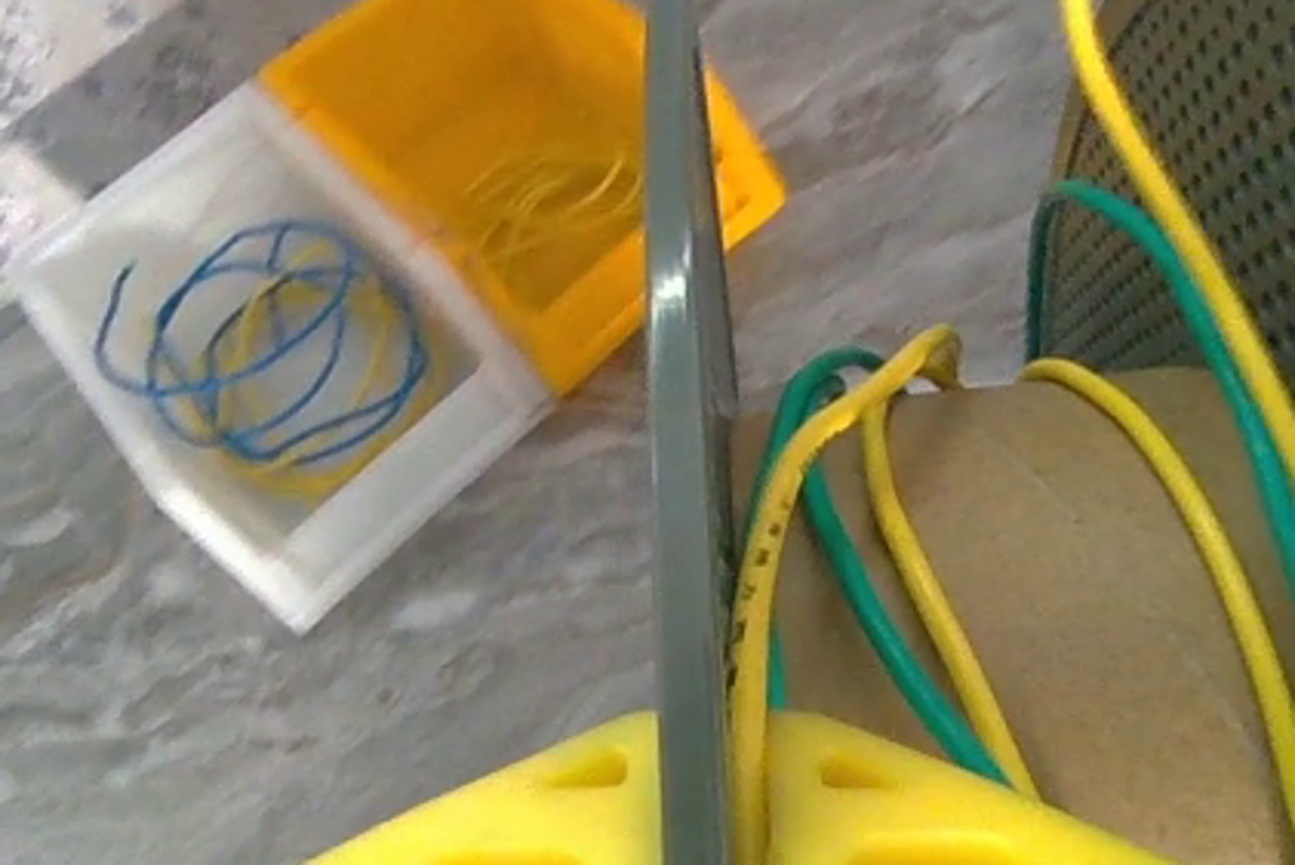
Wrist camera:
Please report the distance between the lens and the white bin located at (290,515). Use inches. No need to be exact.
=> About 18 in
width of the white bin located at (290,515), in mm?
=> About 121 mm
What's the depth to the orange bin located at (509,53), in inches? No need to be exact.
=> About 22 in
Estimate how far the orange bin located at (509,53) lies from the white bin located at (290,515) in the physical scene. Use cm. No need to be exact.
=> About 23 cm
